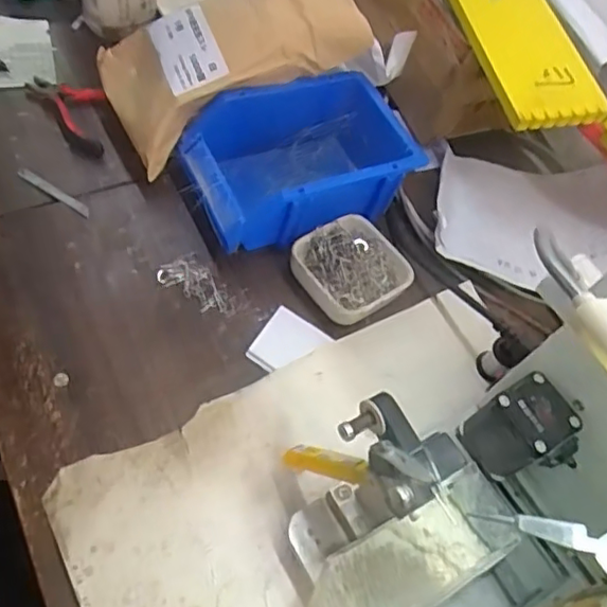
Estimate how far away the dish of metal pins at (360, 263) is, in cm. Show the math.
Edges: (315, 229), (380, 309)
Actual size ~ 8.6 cm
Size in the image = sqrt((380 - 315)**2 + (309 - 229)**2) = 103 px
Focal length ~ 640 px
Depth = focal length * actual size / size in the image = 640 * 8.6 / 103 = 53.4 cm
